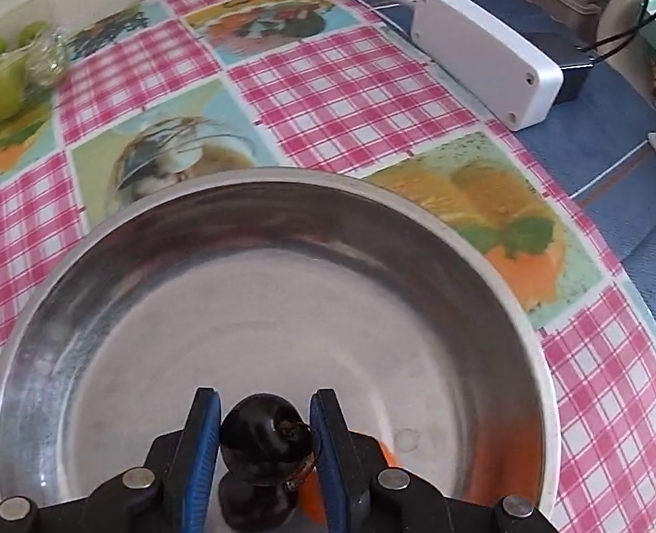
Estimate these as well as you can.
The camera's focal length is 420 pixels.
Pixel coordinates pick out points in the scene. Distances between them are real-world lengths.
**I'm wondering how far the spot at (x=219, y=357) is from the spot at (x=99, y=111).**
8.0 inches

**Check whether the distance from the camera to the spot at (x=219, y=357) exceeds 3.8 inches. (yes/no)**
yes

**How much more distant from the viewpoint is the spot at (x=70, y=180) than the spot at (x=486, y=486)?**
3.2 inches

